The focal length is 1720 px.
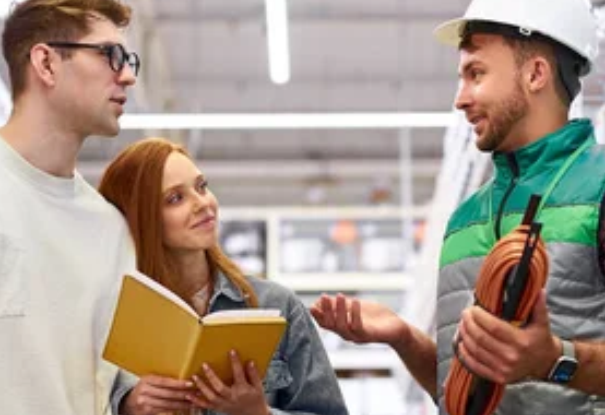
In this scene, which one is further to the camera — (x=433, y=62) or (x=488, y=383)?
(x=433, y=62)

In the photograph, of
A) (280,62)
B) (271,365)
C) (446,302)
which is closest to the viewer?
(446,302)

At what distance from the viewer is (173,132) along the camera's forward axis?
18727 millimetres

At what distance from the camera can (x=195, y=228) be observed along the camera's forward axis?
3.51 meters

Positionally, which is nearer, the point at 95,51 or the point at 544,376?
the point at 544,376

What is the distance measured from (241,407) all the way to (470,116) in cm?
61

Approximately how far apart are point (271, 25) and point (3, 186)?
5.74m

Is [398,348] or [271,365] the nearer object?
[398,348]

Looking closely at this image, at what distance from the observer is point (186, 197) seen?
352 cm

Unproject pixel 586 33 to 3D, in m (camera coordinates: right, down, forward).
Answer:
(0.47, -0.29, 2.84)

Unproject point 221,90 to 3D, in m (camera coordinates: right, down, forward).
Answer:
(-0.87, -1.25, 18.60)

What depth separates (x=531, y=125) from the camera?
2.78m

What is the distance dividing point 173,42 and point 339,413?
14293 millimetres

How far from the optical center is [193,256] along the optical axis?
11.7ft

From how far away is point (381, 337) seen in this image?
276 cm

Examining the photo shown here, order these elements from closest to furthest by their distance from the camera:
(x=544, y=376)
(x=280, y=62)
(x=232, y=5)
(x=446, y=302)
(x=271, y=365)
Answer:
(x=544, y=376) < (x=446, y=302) < (x=271, y=365) < (x=280, y=62) < (x=232, y=5)

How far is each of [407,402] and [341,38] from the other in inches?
222

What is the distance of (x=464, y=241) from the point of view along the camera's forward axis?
9.05 feet

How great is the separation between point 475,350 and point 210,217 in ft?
4.44

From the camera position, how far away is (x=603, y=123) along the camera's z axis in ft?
15.9

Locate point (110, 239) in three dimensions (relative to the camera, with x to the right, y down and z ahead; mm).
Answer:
(-319, 53, 2869)

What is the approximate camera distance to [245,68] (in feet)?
59.3

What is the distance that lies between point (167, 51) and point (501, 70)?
15.2 metres
